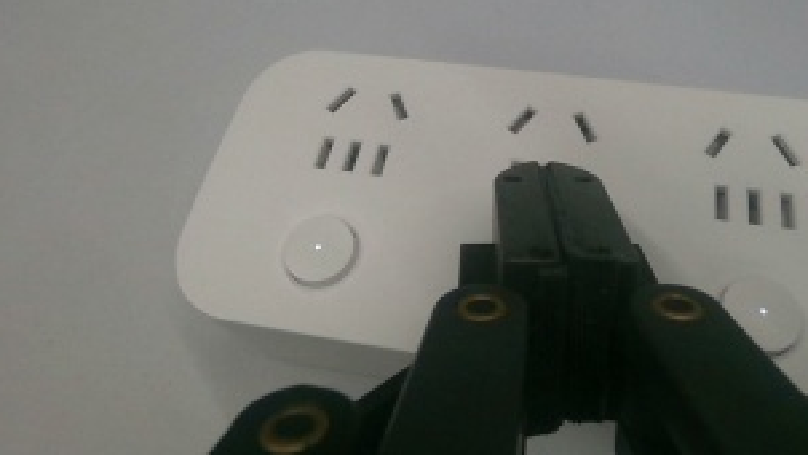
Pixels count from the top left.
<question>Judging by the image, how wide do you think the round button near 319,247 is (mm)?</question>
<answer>Approximately 15 mm.</answer>
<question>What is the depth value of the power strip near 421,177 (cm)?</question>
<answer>12.5 cm, roughly.</answer>
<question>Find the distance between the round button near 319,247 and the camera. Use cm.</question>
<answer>Roughly 11.6 cm.</answer>
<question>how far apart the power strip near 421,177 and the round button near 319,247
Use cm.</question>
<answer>2.6 cm or so.</answer>
